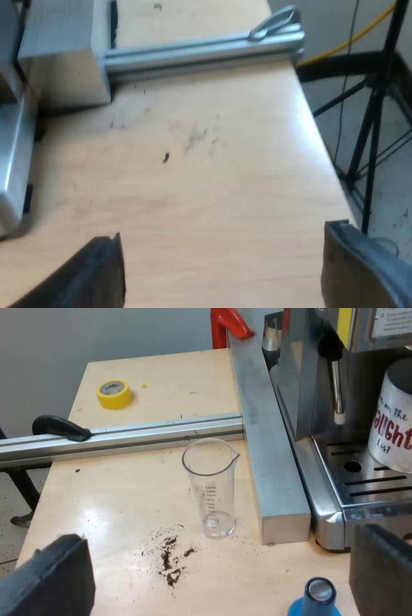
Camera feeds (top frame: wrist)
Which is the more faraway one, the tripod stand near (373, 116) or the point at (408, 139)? The point at (408, 139).
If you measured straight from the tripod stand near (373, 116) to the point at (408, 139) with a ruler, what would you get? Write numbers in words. Forty-six centimetres.
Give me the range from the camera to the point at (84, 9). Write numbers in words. Fifty centimetres.
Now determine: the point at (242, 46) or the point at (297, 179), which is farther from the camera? The point at (242, 46).
